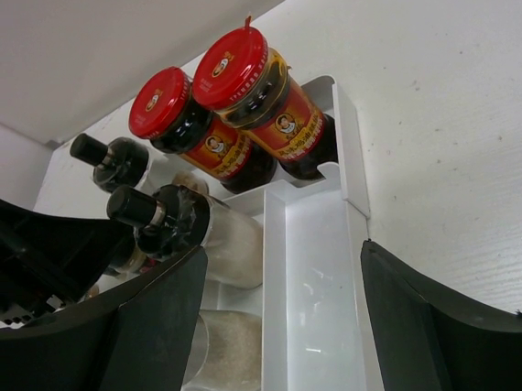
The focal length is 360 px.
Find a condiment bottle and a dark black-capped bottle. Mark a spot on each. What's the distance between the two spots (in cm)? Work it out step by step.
Condiment bottle: at (243, 81), depth ≈ 23.5 cm
Dark black-capped bottle: at (174, 220), depth ≈ 25.2 cm
Offset across the image ≈ 10.4 cm
Depth offset = 25.2 − 23.5 = 1.7 cm
Straight-line distance = √(offset across the image² + depth offset²) = √(10.4² + 1.7²) = 10.5 cm
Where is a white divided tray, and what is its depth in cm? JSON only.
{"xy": [320, 365], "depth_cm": 27.0}
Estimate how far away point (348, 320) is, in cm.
27.2
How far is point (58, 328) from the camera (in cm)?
6.5
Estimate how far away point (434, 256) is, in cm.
25.8
